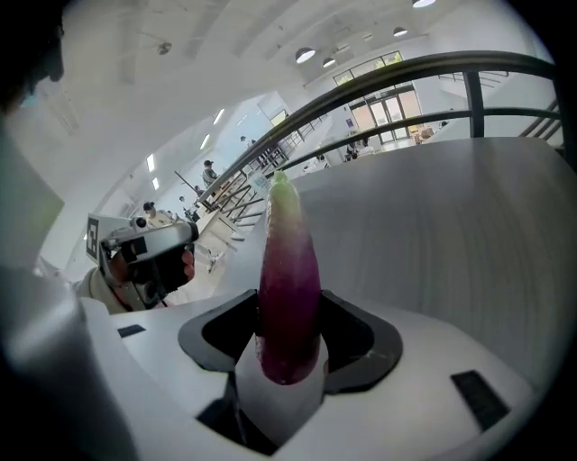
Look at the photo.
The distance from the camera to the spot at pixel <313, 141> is 432.5 cm.
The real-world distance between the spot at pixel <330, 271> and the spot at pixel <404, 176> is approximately 32.1 cm.
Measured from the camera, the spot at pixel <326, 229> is 34.6 cm away.
